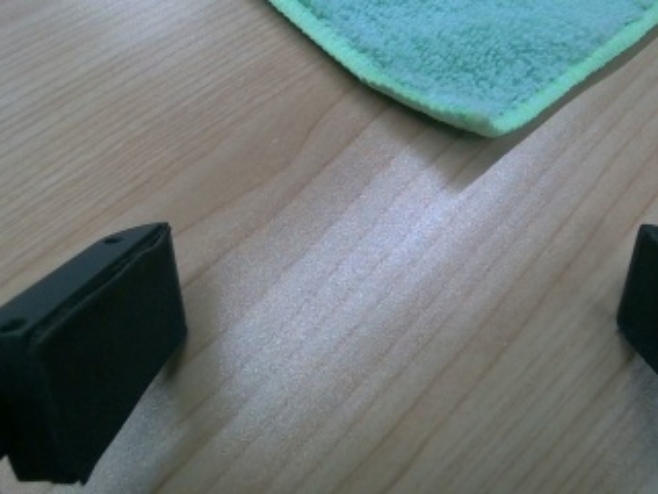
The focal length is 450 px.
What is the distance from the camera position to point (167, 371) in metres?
0.09

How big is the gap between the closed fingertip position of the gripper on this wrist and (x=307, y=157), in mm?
39

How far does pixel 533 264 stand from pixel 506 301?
1.1 centimetres

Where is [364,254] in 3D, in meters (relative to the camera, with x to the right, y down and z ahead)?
(0.008, 0.002, 0.101)

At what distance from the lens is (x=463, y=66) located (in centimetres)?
11.6

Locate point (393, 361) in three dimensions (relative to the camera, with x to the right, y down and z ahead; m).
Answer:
(0.014, 0.024, 0.091)

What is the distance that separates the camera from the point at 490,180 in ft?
0.35

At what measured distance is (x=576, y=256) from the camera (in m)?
0.10

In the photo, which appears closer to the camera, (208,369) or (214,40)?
(208,369)

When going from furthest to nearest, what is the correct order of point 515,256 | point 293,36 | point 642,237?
point 293,36 > point 515,256 > point 642,237

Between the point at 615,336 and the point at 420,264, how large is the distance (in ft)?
0.15

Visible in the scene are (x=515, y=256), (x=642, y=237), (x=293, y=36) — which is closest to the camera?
(x=642, y=237)

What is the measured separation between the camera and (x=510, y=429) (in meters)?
0.09

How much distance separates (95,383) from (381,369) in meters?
0.05

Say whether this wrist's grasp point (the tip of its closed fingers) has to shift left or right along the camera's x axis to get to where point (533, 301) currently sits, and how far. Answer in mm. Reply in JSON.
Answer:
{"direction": "right", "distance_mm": 24}

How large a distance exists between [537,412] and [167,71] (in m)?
0.12

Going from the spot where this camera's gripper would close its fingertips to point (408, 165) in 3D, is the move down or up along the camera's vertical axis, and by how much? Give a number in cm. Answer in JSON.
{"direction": "up", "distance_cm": 2.7}

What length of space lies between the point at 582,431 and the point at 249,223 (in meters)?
0.08

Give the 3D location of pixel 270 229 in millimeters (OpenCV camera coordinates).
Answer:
(-13, -4, 105)

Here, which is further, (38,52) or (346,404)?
(38,52)

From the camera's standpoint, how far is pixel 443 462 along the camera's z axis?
0.08 m

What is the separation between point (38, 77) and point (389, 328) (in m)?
0.12

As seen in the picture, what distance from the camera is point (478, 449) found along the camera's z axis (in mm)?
84

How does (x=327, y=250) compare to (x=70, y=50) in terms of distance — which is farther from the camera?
(x=70, y=50)

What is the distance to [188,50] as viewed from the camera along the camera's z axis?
0.13 m

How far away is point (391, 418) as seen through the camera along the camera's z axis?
8.7 centimetres

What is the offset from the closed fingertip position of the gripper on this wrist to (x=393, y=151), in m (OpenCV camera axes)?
(-0.005, -0.031, 0.000)
